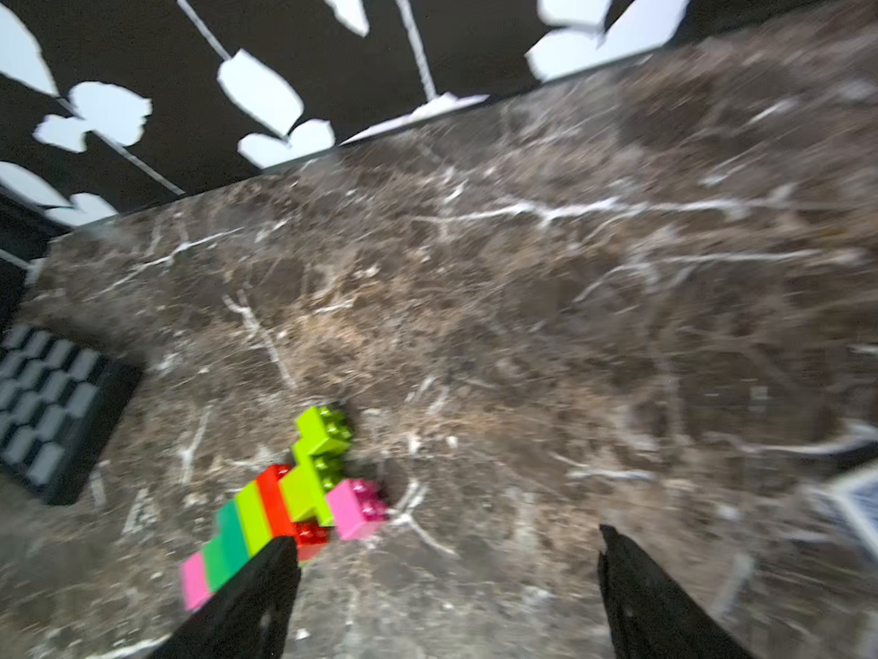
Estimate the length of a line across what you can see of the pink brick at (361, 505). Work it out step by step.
Physical size ≈ 3.2 cm
Opposite edges: (334, 516), (379, 499)
Size in pixels = √((379 − 334)² + (516 − 499)²) = 48 px
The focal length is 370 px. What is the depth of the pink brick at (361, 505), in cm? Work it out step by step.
Distance = focal length × physical size ÷ size in pixels = 370 × 3.2 ÷ 48 = 24.7 cm
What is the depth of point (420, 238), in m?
0.35
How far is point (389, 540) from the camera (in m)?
0.27
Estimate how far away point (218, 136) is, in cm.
49.2
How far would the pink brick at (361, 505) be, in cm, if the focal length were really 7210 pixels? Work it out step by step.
Distance = focal length × physical size ÷ size in pixels = 7210 × 3.2 ÷ 48 = 480.7 cm
